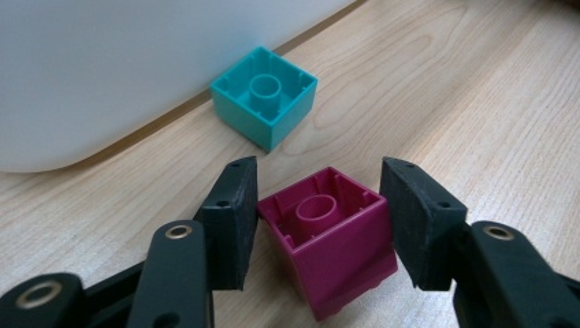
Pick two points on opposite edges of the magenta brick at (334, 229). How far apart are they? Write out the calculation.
Physical size ≈ 3.7 cm
Opposite edges: (308, 178), (366, 291)
Size in the image = √((366 - 308)² + (291 - 178)²) = 127 px
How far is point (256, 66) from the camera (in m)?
0.132
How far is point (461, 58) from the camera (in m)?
0.176
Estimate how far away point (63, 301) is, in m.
0.047
